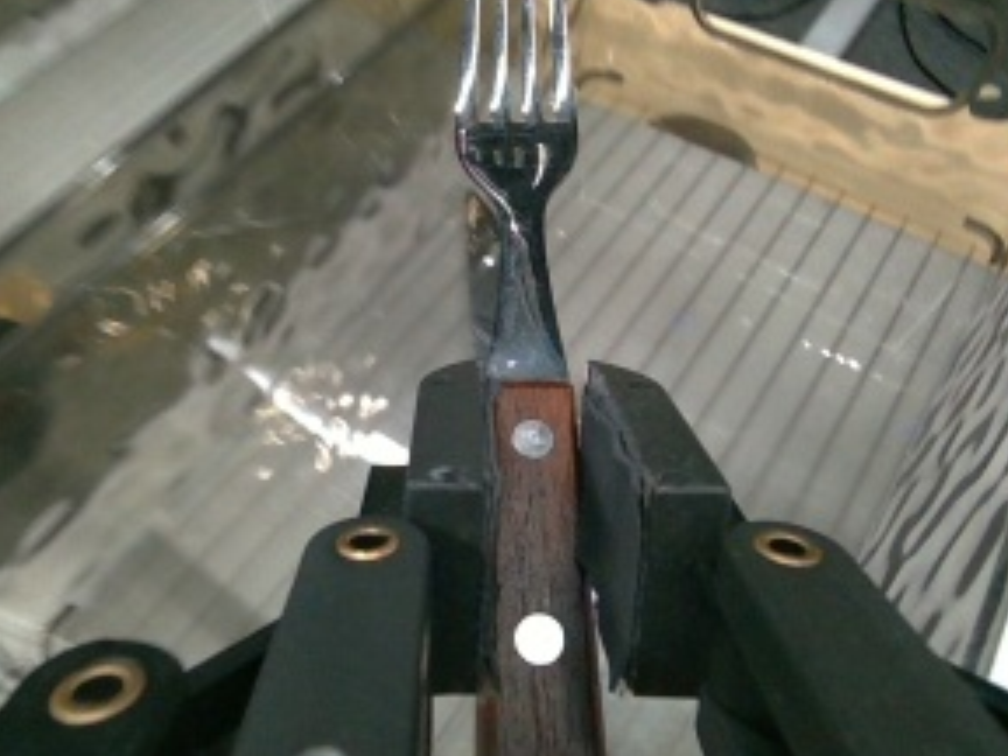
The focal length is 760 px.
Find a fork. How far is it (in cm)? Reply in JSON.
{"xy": [512, 138], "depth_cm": 11.8}
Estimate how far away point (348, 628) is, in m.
0.058
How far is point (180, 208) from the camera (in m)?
0.177
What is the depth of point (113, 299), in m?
0.149
